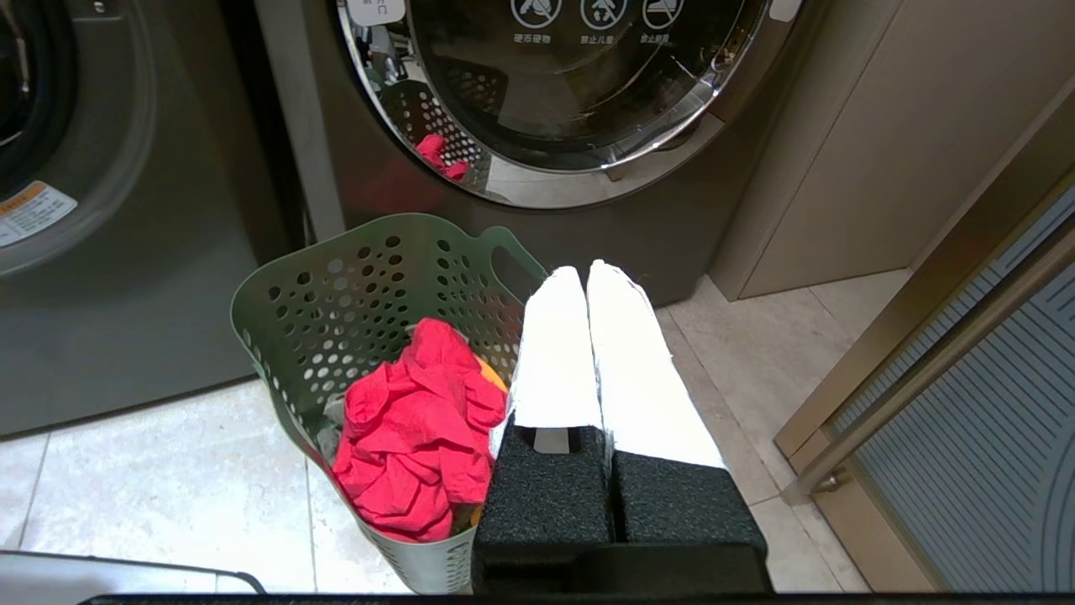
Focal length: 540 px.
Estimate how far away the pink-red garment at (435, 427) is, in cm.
62.9
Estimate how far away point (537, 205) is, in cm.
72.4
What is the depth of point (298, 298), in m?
0.66
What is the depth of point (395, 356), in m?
0.86
